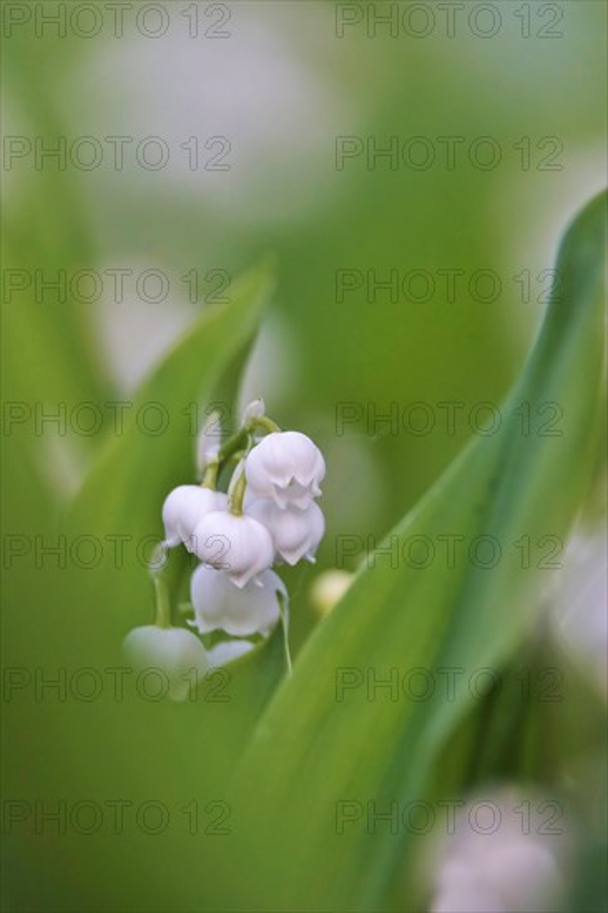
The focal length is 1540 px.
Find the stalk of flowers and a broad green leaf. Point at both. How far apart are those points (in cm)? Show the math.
Stalk of flowers: pixel (235, 546), depth ≈ 12.5 cm
Broad green leaf: pixel (170, 449), depth ≈ 13.7 cm
Difference in the image plane ≈ 1.0 cm
Depth difference = 13.7 − 12.5 = 1.2 cm
Straight-line distance = √(difference in the image plane² + depth difference²) = √(1.0² + 1.2²) = 1.6 cm
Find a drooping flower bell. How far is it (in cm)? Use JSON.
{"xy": [235, 603], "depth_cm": 13.2}
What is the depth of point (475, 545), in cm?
13.6
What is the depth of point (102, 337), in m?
0.159
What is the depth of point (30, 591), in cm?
13.3
